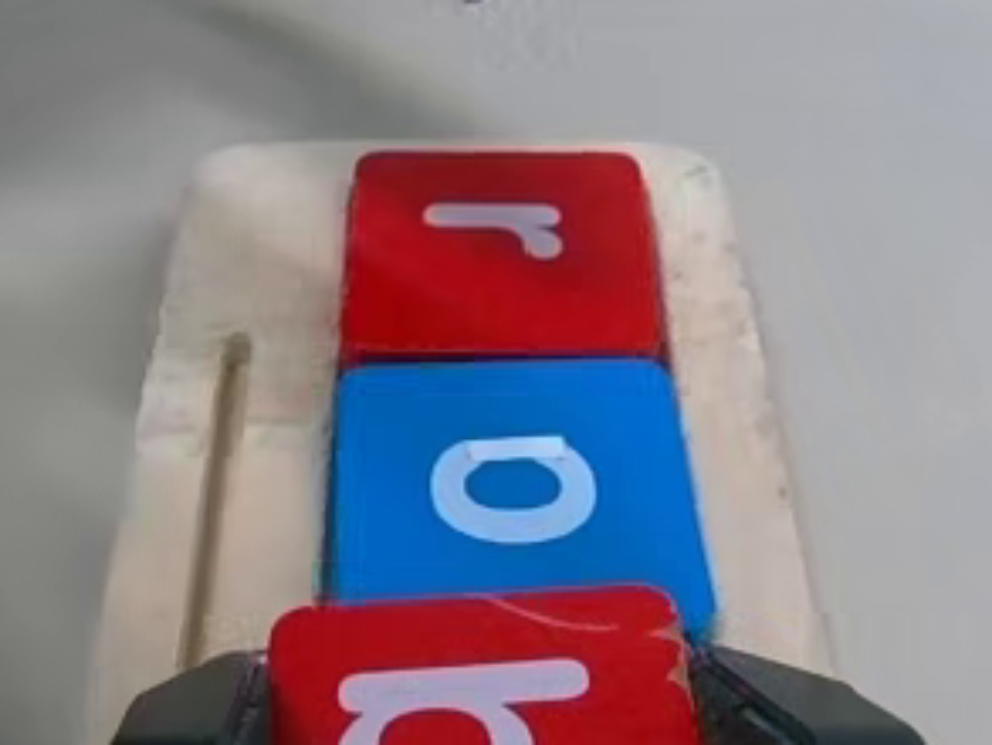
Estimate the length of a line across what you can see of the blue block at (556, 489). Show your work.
Actual span ≈ 3.1 cm
Edges: (332, 477), (693, 497)
Span in the image = √((693 - 332)² + (497 - 477)²) = 362 px
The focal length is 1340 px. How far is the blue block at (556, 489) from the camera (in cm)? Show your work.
Depth = focal length × actual span / span in the image = 1340 × 3.1 / 362 = 11.5 cm
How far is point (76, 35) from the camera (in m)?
0.176
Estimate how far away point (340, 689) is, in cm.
9.6
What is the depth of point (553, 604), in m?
0.100
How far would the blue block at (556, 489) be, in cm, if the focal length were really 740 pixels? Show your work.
Depth = focal length × actual span / span in the image = 740 × 3.1 / 362 = 6.3 cm
